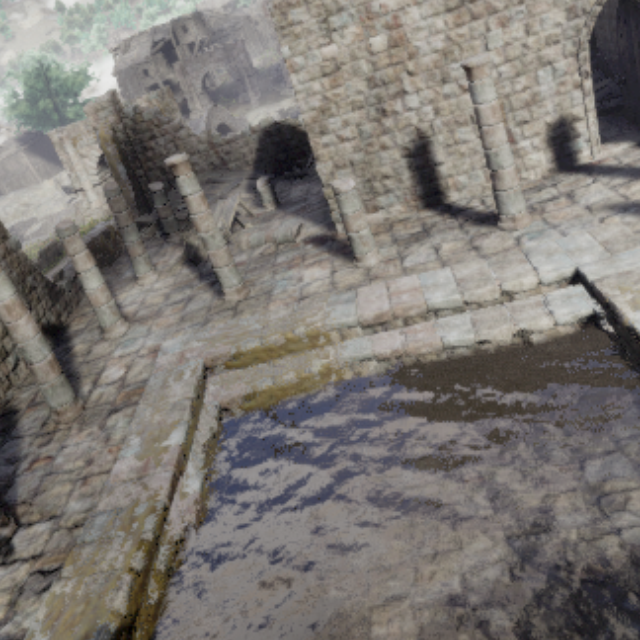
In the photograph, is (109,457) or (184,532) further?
(109,457)

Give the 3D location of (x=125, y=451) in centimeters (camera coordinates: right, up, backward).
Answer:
(-357, -233, -1141)

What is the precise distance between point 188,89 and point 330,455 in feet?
200

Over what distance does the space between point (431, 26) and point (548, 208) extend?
210 inches

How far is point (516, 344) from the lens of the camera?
1156 cm

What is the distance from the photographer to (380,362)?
1228 centimetres

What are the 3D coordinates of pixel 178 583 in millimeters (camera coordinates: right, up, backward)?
(-2029, -3634, -9116)

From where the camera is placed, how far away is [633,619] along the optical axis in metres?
7.03

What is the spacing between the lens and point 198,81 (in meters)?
63.0

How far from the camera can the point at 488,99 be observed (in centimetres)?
1353

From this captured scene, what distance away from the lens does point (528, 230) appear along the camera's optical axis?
1470cm

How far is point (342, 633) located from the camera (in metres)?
7.75

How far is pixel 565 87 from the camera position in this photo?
1630 centimetres

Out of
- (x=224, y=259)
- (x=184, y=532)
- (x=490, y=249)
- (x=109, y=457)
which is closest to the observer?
(x=184, y=532)

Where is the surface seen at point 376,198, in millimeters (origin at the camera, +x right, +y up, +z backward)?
(1506, 3495, -17817)

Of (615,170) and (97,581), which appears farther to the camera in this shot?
(615,170)

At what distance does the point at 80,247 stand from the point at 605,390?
11955 millimetres

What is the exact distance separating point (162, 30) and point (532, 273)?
7077 cm

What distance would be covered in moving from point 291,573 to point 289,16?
12.5m

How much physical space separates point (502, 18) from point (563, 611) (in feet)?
44.2

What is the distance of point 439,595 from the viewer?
7.80m

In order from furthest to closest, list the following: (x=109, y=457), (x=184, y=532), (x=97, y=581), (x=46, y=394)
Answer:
(x=46, y=394)
(x=109, y=457)
(x=184, y=532)
(x=97, y=581)
